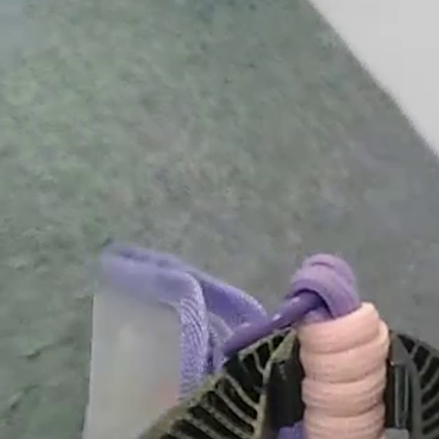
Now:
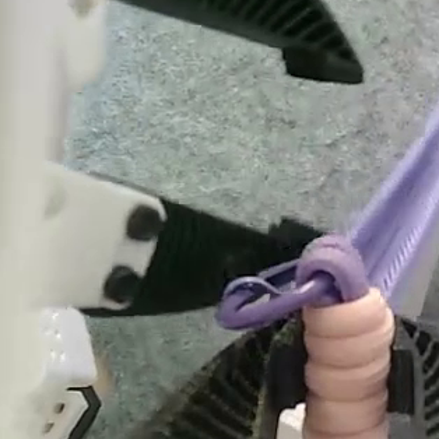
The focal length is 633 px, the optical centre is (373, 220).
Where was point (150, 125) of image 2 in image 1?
out of view
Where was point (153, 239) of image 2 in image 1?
moved
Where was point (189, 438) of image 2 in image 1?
on the gripper
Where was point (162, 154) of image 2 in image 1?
out of view
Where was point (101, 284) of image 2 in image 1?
moved
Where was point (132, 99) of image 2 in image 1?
out of view
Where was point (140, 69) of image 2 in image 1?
out of view
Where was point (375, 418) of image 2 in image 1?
moved
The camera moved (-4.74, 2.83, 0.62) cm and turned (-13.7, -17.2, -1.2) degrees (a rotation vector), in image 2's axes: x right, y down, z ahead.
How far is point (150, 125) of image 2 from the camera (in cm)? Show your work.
Match in image 1: out of view, so can't triangulate
Depth by eye ~ 37.1 cm
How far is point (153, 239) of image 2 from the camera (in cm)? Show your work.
Match in image 1: it moved, so can't triangulate
Depth by eye ~ 12.8 cm
